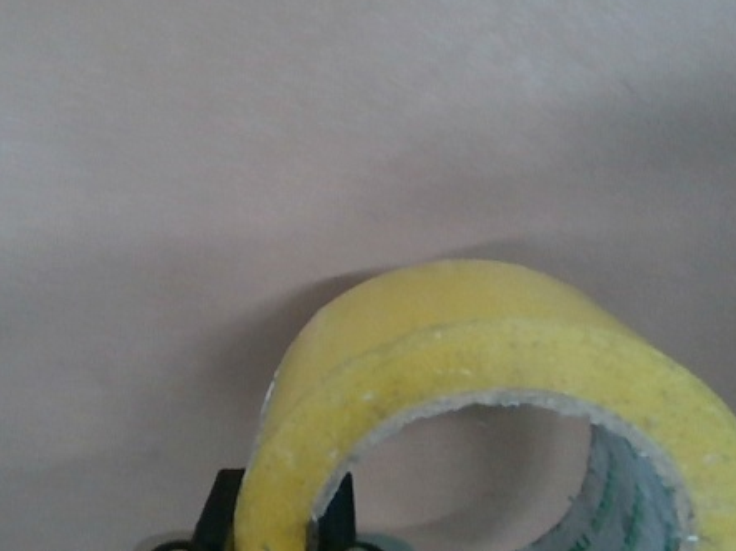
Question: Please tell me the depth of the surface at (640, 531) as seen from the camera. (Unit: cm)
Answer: Approx. 16.0 cm.

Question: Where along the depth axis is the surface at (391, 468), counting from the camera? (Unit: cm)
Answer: Approx. 20.9 cm.

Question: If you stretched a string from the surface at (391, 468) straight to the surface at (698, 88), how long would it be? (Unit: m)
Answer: Approx. 0.153 m.

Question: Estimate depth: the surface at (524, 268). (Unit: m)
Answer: Approx. 0.196 m.

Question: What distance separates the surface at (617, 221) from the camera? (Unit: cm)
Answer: Approx. 21.0 cm.

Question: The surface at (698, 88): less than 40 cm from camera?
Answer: Yes.

